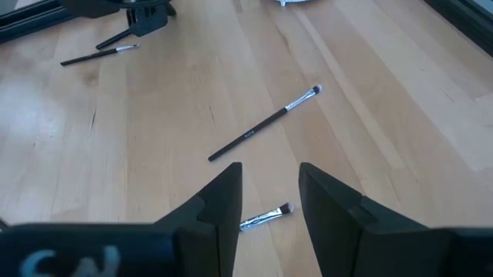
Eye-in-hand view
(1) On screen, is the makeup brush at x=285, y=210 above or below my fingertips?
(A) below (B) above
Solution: A
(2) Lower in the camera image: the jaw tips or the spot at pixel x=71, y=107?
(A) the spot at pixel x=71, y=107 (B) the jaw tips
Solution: B
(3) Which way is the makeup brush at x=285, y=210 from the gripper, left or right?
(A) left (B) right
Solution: B
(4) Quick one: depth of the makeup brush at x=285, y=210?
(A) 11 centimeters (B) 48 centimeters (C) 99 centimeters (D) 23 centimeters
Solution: D
